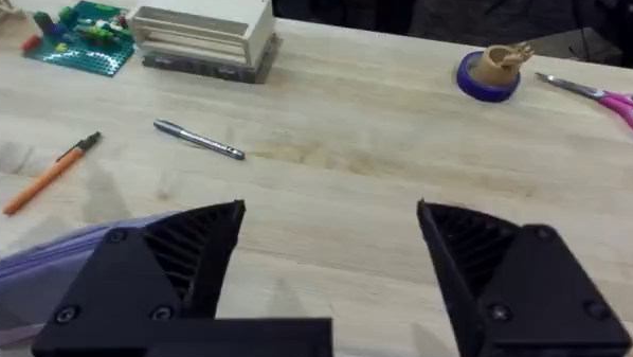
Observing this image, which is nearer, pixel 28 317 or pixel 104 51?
pixel 28 317

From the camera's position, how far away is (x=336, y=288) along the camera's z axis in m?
0.439

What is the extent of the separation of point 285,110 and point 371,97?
136 millimetres

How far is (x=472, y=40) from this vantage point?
205.5 cm

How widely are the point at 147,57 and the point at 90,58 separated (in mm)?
100

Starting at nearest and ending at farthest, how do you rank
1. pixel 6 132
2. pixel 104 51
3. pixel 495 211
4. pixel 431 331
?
pixel 431 331
pixel 495 211
pixel 6 132
pixel 104 51

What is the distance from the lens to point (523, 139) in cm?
56.2

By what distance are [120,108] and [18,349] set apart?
13.03 inches

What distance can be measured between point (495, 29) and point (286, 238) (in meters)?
2.141

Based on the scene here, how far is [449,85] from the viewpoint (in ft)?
2.041

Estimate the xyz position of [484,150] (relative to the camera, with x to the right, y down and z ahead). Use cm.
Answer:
(24.2, -4.0, 55.0)

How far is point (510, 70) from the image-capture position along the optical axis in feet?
1.837

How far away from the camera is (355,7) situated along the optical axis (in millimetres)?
2133

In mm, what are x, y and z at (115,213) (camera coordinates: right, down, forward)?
(-248, 43, 487)

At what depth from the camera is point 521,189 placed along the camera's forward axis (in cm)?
51.6

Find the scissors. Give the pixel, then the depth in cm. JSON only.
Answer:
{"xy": [618, 99], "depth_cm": 59.4}

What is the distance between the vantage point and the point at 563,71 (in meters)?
0.643
